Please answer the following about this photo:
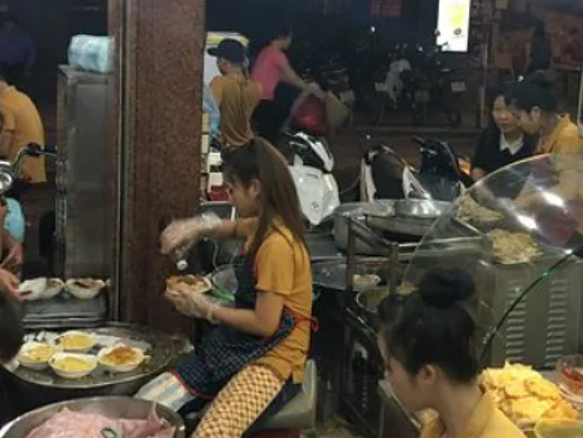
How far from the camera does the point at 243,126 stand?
29.8 feet

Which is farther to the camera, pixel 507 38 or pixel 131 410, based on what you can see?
pixel 507 38

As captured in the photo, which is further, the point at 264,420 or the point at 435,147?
the point at 435,147

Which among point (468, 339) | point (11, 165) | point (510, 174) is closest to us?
point (468, 339)

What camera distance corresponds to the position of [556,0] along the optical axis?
2063cm

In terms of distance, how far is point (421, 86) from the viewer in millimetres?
18261

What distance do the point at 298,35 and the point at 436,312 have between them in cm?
1619

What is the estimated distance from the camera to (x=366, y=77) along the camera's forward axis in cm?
1859

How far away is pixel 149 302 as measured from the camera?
594 cm

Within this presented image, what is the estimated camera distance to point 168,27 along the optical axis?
569cm

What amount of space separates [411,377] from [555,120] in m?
3.79

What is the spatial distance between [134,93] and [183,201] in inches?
26.7

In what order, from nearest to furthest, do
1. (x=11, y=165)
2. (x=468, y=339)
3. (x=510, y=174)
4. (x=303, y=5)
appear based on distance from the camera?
(x=468, y=339) < (x=510, y=174) < (x=11, y=165) < (x=303, y=5)

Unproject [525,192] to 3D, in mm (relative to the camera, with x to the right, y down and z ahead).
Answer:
(893, -99, 3799)

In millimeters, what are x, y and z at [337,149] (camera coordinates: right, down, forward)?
(713, -1067, 15400)

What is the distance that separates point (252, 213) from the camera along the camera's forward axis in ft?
13.4

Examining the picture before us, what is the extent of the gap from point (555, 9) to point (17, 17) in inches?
420

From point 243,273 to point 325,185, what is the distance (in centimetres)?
310

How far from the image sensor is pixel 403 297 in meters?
2.79

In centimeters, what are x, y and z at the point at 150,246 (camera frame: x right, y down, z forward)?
(-80, 16, 587)

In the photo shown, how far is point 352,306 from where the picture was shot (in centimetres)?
555

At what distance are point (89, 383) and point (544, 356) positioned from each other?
6.66 feet
